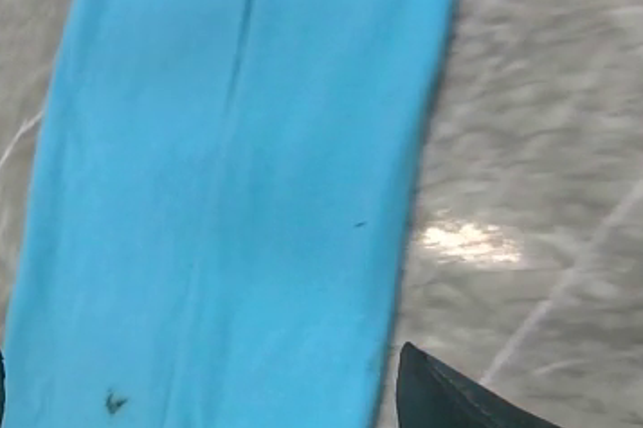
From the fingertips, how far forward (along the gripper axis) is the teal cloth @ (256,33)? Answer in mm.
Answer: 230 mm.
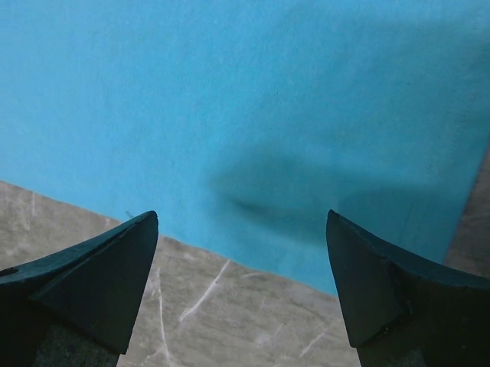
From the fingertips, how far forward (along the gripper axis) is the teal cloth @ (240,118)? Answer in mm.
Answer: 42 mm.
